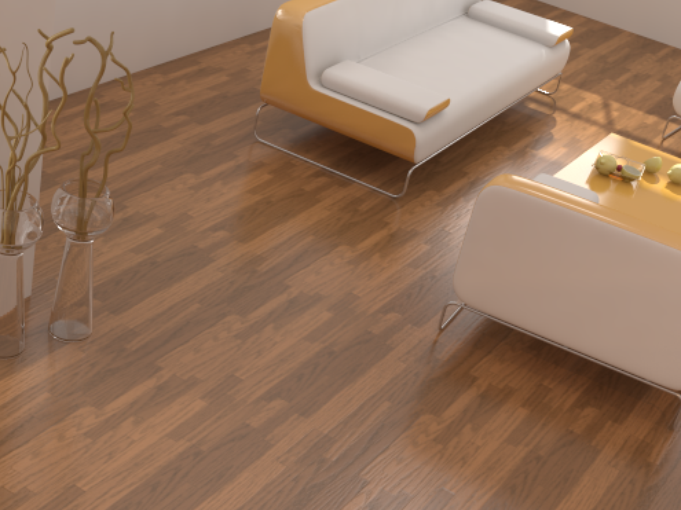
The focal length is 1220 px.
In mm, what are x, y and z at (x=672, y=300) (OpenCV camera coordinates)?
(1084, 152, 4098)

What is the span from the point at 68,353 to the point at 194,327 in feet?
1.61

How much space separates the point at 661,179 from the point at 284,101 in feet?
6.01

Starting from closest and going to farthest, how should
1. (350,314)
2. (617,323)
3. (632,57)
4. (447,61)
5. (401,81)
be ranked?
(617,323), (350,314), (401,81), (447,61), (632,57)

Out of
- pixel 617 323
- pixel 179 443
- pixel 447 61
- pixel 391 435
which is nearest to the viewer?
pixel 179 443

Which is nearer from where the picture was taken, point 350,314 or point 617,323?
point 617,323

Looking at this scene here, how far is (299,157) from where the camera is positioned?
18.6 feet

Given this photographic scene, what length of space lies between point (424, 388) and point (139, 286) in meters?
1.10

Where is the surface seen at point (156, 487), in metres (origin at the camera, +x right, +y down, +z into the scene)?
(-0.53, 0.67, 3.47)

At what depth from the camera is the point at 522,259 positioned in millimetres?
4275

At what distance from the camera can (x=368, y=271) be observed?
4.87 m

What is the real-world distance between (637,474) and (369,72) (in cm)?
237

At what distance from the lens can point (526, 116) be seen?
6768mm

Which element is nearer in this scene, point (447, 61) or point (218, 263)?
point (218, 263)

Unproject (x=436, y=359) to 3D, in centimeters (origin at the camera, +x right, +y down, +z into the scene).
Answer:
(34, 38, 440)

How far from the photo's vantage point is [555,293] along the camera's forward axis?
168 inches

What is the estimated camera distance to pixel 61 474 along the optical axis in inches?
135

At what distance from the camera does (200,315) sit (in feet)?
14.2

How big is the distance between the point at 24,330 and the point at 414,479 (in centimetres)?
134

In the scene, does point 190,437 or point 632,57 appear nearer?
point 190,437

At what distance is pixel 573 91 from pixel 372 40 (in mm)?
1750

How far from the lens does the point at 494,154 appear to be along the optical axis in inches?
244

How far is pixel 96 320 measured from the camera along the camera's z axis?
4160 millimetres
